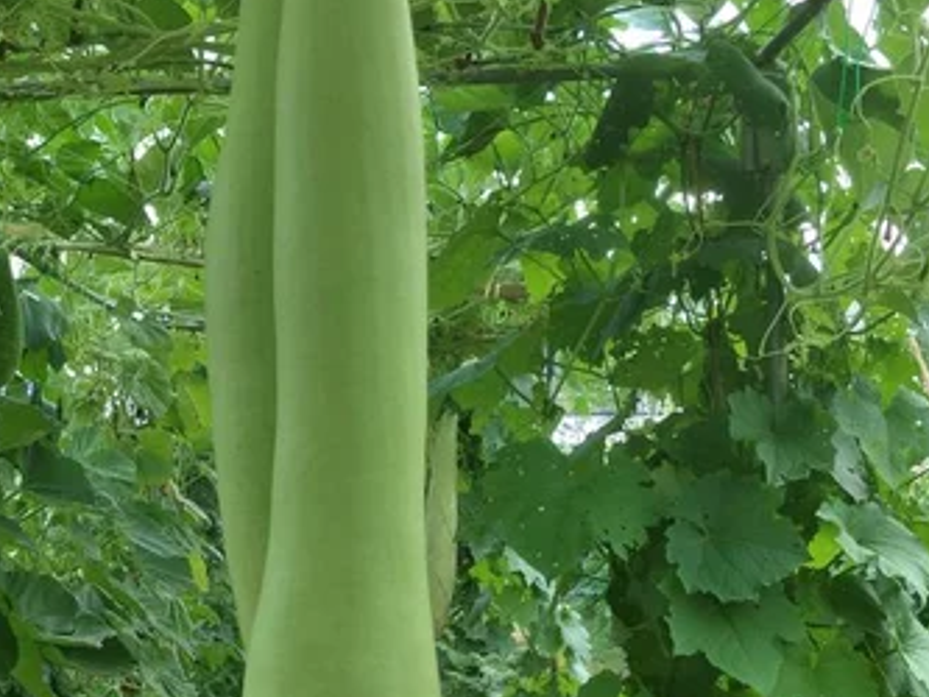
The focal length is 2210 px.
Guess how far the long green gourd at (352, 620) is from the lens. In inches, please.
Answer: 35.9 inches.
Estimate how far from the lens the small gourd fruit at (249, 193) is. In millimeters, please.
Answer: 1013 millimeters.
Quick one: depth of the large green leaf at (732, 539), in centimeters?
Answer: 231.9 centimeters.
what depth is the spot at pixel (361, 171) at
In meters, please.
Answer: 0.964 meters.
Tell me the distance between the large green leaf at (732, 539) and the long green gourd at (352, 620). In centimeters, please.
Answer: 145.2 centimeters.
